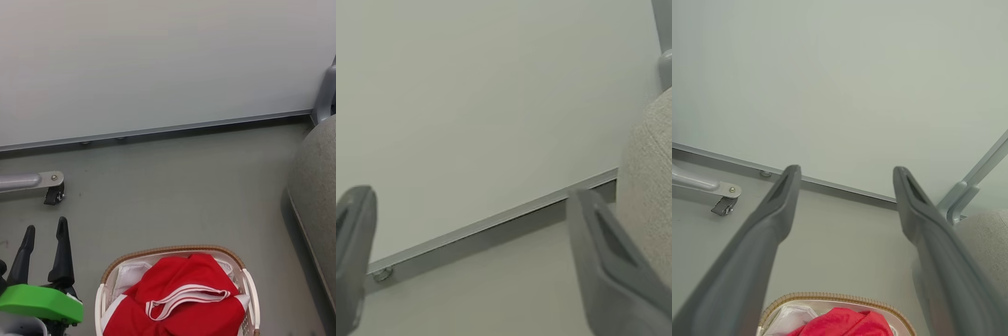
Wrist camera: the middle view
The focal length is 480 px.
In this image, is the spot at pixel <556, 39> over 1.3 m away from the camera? nope
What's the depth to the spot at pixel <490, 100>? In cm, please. 67.8 cm
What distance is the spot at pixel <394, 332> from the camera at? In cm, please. 75.8 cm
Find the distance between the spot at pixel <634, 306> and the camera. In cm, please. 8.0 cm
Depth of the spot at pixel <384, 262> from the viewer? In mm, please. 795 mm
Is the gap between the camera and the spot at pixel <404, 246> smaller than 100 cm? yep
